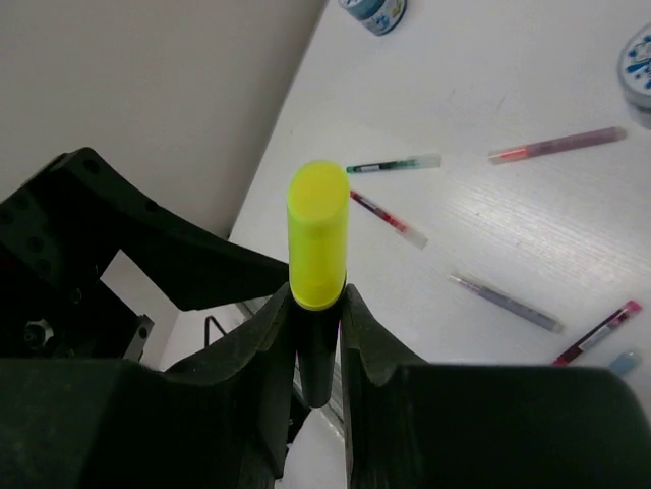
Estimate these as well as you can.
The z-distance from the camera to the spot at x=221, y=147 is 71.7 centimeters.
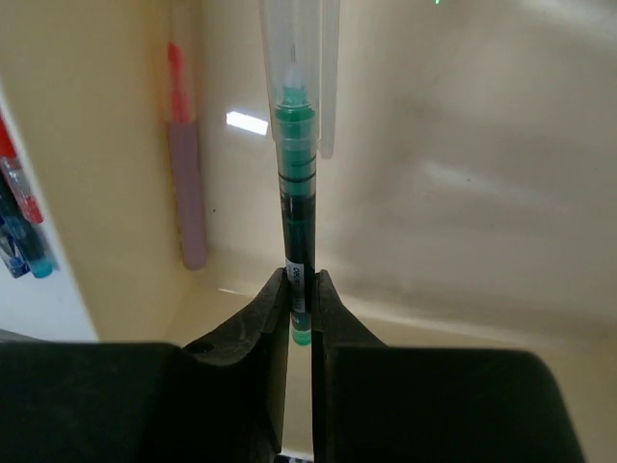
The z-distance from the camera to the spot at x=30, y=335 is 26.2 centimeters.
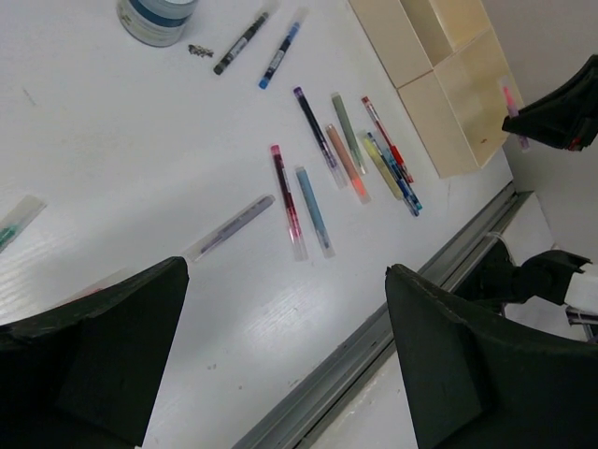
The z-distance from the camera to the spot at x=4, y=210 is 29.1 centimeters.
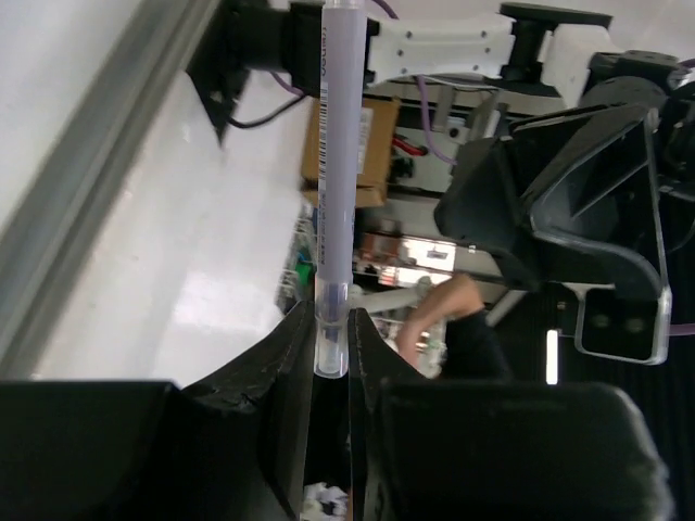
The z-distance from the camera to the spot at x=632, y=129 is 18.1 centimeters.
